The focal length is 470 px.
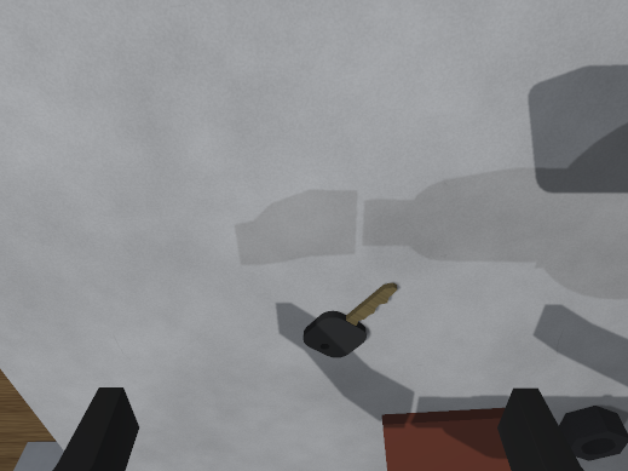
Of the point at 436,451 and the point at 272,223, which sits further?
the point at 436,451

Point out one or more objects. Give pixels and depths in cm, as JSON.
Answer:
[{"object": "nut", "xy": [594, 428], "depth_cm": 22.8}, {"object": "key", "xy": [343, 327], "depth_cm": 19.5}, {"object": "tile", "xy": [445, 451], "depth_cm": 25.5}]

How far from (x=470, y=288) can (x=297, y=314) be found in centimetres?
7.0

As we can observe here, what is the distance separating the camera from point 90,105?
140 millimetres

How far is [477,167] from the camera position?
15.0 centimetres

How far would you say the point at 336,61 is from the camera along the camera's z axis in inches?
5.10

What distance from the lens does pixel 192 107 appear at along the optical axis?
0.457ft

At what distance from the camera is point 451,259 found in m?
0.175

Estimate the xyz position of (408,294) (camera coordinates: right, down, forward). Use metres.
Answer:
(0.037, 0.023, 0.188)

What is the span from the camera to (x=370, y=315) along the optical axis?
19.6 cm

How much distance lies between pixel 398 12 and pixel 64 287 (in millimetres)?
159

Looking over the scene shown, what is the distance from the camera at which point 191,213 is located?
0.539 ft

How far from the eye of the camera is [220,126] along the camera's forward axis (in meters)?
0.143

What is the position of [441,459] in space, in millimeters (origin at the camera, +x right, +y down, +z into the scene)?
(70, 123, 262)

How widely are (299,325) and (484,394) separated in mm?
102

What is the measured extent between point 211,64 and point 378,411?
0.612 ft
